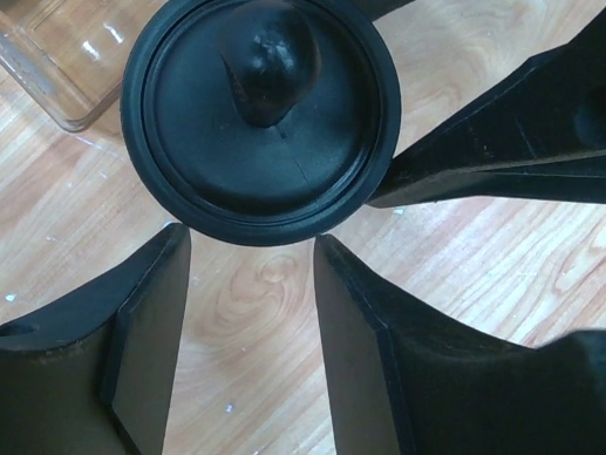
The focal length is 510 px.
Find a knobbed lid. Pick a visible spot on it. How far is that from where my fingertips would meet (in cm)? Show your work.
Where the fingertips would meet: at (250, 242), depth ≈ 14.9 cm
Knobbed lid: at (259, 103), depth ≈ 7.6 cm
Ahead = object depth - fingertip depth = 7.6 - 14.9 = -7.3 cm
Right of the fingertips ≈ 0.2 cm
Down from the fingertips ≈ -3.0 cm
Distance = sqrt(ahead^2 + right^2 + down^2) = sqrt((-7.3)^2 + 0.2^2 + (-3.0)^2) = 7.9 cm
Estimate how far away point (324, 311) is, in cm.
12.7
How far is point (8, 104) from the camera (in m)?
0.217
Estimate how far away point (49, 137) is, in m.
0.216
